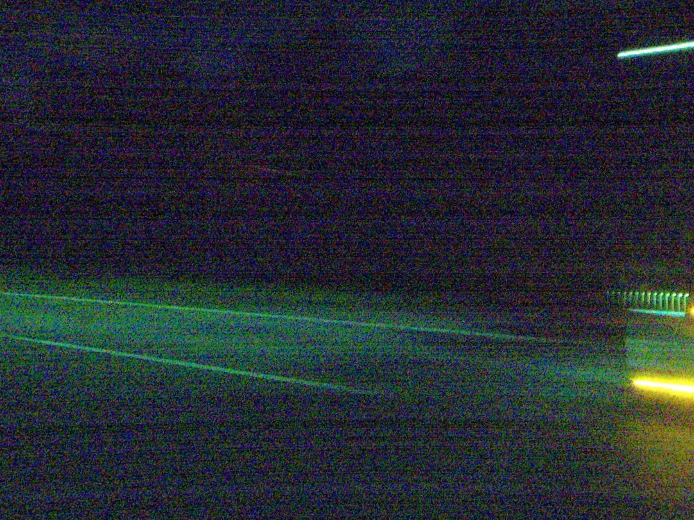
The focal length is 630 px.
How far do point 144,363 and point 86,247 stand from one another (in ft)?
57.3

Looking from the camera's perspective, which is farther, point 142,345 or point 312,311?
point 312,311

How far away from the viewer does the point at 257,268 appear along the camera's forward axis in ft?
57.0

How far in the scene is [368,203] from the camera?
1984cm

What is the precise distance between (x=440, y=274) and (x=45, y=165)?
30.0m

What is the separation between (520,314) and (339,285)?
487 cm

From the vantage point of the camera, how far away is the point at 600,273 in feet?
39.1

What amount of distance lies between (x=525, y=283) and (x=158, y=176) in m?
23.8

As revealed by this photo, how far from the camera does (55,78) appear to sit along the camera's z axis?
124ft

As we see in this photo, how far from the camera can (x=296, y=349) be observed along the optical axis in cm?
851

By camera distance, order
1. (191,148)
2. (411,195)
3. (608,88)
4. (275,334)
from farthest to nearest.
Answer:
(191,148), (411,195), (608,88), (275,334)

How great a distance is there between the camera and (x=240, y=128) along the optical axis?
2775 centimetres

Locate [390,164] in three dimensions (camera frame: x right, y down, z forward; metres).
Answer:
(1.44, -3.03, 20.59)

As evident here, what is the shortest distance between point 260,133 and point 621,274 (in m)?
19.0

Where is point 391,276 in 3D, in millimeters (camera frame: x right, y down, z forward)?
(1066, 354, 14841)

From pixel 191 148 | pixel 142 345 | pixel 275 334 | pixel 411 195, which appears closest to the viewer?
pixel 142 345

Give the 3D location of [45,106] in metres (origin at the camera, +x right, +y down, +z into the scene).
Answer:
(-17.36, -8.63, 37.75)

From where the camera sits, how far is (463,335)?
9581mm

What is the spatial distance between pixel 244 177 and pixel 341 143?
452 centimetres

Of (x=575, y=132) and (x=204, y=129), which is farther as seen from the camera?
(x=204, y=129)

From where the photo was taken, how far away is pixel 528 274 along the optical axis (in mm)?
13040

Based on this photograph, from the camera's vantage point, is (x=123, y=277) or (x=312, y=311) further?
(x=123, y=277)

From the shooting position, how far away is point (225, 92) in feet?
102
